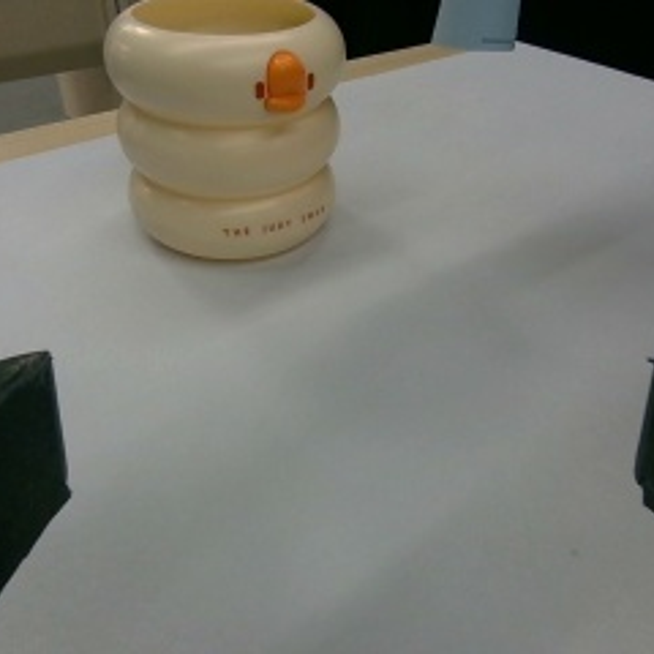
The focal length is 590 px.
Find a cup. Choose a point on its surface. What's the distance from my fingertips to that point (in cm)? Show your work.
Where the fingertips would meet: pixel (352, 366), depth ≈ 11.4 cm
Cup: pixel (224, 66), depth ≈ 22.4 cm
Ahead = object depth - fingertip depth = 22.4 - 11.4 = 11.0 cm
Right of the fingertips ≈ -3.9 cm
Down from the fingertips ≈ -10.7 cm
Total distance = √(ahead² + right² + down²) = √(11.0² + (-3.9)² + (-10.7)²) = 15.8 cm
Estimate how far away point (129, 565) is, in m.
0.169
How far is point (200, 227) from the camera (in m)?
0.267
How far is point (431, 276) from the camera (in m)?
0.283
